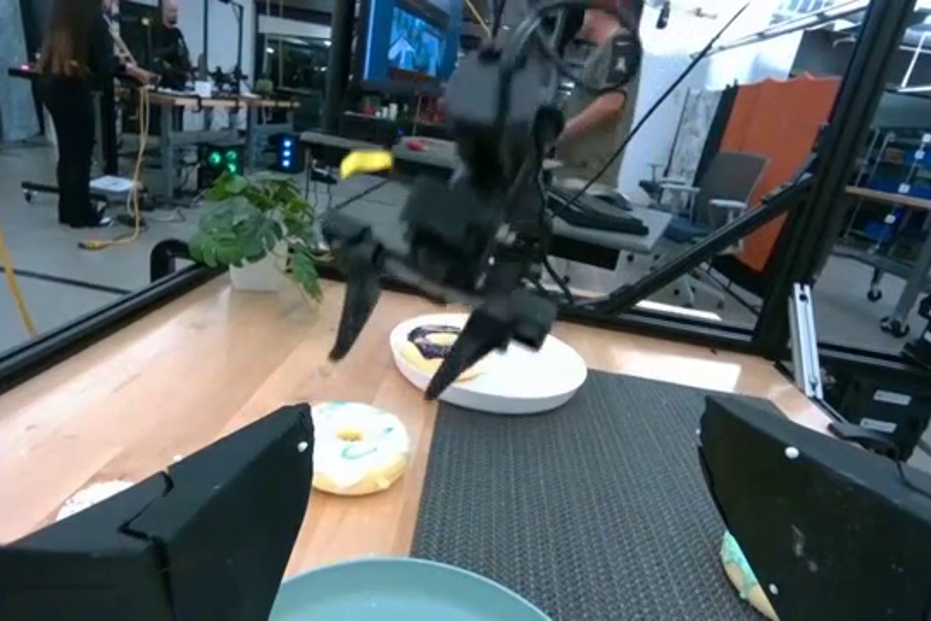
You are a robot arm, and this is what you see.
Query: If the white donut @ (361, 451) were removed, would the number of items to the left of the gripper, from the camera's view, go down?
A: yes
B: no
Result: A: yes
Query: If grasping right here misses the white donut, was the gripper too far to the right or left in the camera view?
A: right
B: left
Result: A: right
